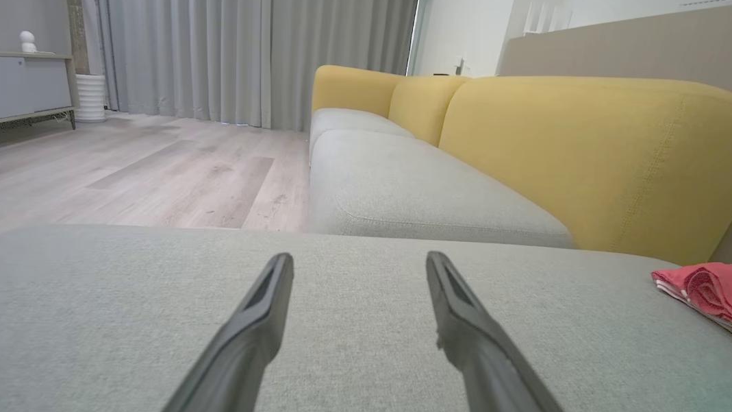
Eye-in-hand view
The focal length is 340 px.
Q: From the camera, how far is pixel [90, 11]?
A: It's 294.7 centimetres away.
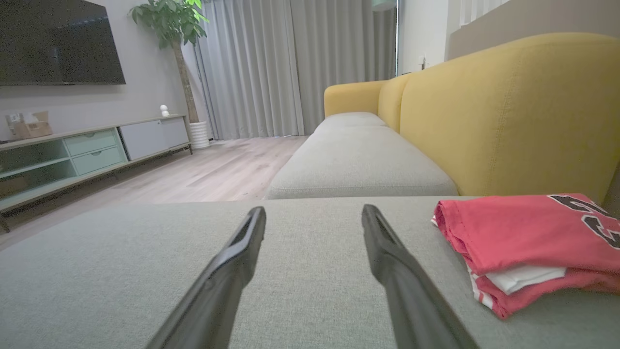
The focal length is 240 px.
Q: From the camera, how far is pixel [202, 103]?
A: It's 381.4 centimetres away.
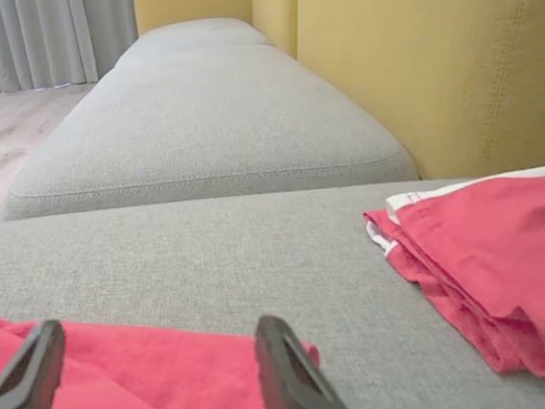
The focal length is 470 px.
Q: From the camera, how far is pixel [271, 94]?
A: It's 86.3 centimetres away.
